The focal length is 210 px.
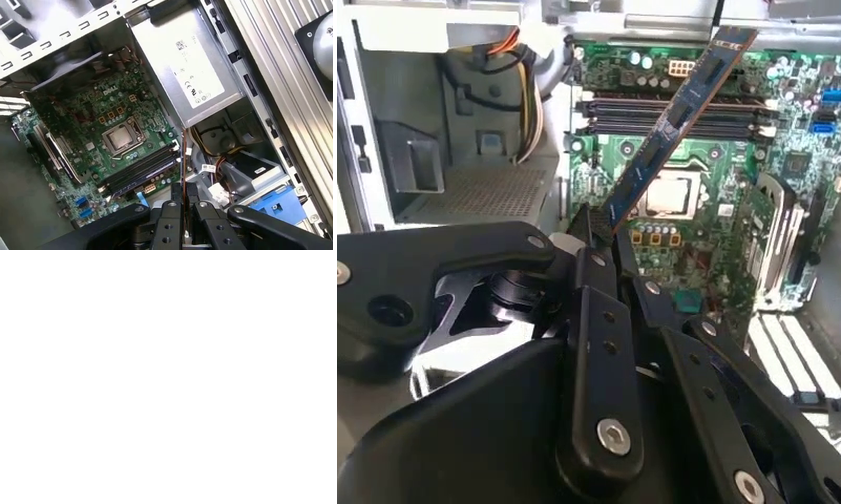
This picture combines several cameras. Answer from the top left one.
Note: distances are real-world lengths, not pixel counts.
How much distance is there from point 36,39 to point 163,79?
287 mm

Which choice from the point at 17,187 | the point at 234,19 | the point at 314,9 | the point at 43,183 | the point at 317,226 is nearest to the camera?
the point at 234,19

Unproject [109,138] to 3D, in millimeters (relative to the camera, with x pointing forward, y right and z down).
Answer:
(368, -104, 20)

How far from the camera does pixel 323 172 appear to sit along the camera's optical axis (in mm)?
411

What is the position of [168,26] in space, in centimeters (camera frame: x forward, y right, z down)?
(22.9, 0.2, -11.2)

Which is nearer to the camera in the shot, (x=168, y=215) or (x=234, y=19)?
(x=168, y=215)

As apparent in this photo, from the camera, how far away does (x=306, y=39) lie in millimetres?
391

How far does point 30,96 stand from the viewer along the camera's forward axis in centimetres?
30.1

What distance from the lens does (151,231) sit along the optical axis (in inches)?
4.13

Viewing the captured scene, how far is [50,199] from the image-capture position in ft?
1.179

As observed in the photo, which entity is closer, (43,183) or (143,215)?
(143,215)

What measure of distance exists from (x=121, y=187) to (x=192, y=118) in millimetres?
208

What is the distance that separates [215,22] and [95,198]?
0.343 metres

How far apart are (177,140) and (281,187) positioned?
0.181m

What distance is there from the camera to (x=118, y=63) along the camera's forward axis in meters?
0.338

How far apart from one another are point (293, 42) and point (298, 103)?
4.64 inches

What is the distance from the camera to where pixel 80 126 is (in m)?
0.370

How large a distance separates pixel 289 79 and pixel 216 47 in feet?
0.818

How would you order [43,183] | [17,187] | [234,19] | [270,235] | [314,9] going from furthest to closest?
[314,9] > [43,183] > [17,187] > [234,19] > [270,235]

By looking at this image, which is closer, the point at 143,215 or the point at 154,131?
the point at 143,215

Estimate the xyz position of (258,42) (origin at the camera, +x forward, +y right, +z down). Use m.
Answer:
(0.387, 0.174, -0.161)

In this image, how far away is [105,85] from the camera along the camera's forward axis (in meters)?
0.369

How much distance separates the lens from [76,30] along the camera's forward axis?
0.689ft
